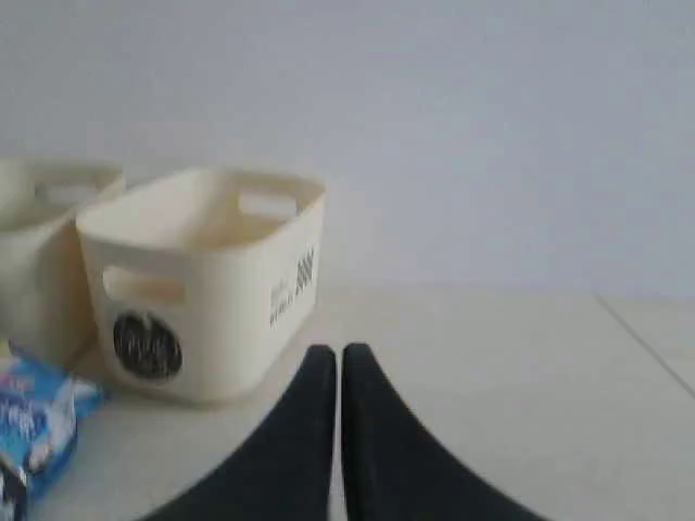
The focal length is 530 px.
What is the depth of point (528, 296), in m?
0.715
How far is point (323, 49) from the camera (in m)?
0.604
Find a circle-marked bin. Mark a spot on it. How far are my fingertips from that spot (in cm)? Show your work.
Where the fingertips would meet: pixel (343, 379), depth ≈ 12.0 cm
Circle-marked bin: pixel (201, 259), depth ≈ 41.0 cm
Ahead = object depth - fingertip depth = 41.0 - 12.0 = 29.0 cm
Right of the fingertips ≈ -11.0 cm
Down from the fingertips ≈ -1.5 cm
Distance = √(ahead² + right² + down²) = √(29.0² + (-11.0)² + (-1.5)²) = 31.1 cm
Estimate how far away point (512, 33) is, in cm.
59.3
